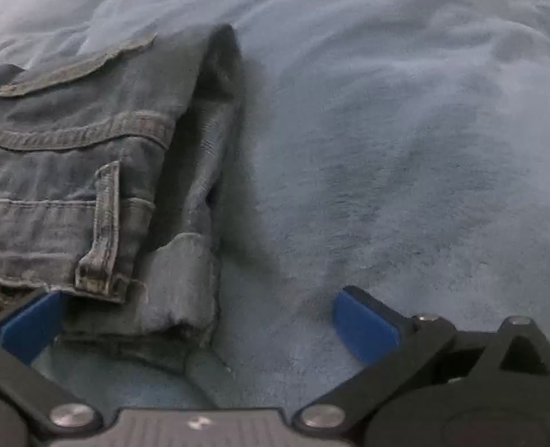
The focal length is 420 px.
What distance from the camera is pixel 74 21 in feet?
1.131

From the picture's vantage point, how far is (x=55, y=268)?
0.151m

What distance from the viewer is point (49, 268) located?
15.1 centimetres

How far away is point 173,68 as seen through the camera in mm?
193

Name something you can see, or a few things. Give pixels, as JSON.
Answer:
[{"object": "jeans", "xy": [54, 155]}]
